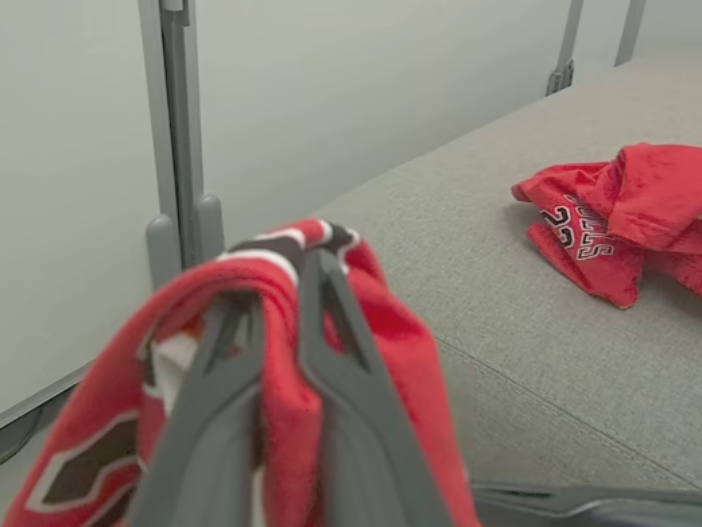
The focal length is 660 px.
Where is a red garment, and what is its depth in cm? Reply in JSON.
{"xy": [675, 206], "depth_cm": 44.3}
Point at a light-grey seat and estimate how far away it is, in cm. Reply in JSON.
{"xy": [609, 395], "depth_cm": 42.1}
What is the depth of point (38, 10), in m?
0.62
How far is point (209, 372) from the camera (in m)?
0.08
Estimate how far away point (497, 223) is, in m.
0.57
